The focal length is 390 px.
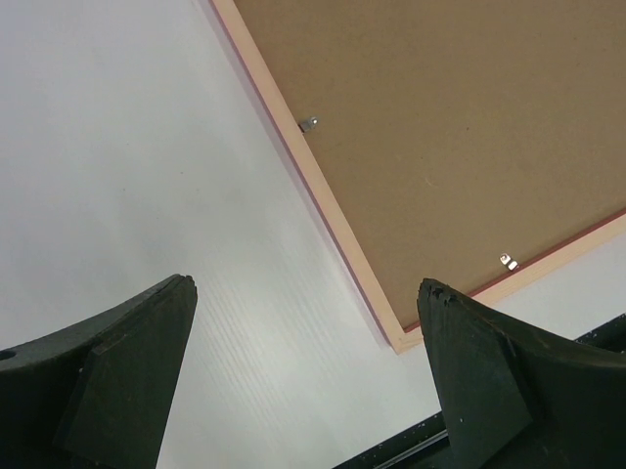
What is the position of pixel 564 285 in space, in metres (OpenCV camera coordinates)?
(0.225, 0.044, 0.341)

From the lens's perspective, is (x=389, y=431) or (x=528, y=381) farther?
(x=389, y=431)

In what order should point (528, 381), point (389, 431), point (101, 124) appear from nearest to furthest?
1. point (528, 381)
2. point (101, 124)
3. point (389, 431)

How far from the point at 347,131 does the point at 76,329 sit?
0.845 feet

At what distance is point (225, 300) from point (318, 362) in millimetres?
96

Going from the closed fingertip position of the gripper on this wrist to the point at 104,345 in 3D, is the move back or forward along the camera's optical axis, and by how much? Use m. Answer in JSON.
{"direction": "back", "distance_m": 0.067}

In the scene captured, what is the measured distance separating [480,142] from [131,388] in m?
0.310

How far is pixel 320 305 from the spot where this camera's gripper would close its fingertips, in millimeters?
183

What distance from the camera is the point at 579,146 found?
1.058 ft

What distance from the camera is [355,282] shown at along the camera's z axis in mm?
325

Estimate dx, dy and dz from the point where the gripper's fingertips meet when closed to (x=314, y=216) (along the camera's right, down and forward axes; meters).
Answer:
(0.004, -0.035, 0.171)

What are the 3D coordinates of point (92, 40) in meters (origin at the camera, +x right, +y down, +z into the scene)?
(-0.175, -0.155, 0.299)

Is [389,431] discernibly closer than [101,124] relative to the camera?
No

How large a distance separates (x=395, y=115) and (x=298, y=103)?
79mm

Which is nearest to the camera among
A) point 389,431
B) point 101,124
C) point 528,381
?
point 528,381

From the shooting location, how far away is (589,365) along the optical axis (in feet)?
0.202

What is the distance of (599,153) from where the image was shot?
1.064ft

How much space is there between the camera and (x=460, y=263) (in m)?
0.323

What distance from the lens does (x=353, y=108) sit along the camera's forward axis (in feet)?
1.009

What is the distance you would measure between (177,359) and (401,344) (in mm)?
234

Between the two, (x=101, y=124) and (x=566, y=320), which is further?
(x=566, y=320)

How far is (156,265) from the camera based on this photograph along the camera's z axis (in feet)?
1.037

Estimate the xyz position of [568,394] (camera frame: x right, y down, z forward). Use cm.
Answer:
(4.2, 2.6, 6.3)

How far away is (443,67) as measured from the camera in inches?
12.18

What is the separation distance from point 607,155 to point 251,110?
0.304 m

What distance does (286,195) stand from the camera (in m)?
0.318

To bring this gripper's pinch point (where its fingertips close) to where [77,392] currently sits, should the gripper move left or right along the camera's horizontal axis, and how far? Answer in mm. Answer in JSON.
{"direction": "left", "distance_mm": 42}
